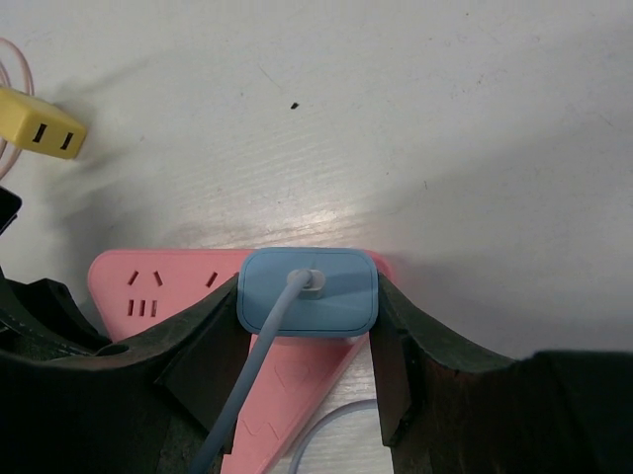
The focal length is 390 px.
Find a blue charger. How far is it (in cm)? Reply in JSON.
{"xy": [337, 310], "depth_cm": 11.6}
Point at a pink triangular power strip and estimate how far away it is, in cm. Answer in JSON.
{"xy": [139, 286], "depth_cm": 18.3}
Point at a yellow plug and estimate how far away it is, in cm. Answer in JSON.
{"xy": [34, 123], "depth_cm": 22.6}
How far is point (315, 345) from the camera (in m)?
0.16
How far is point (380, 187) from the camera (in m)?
0.20
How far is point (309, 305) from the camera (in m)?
0.12
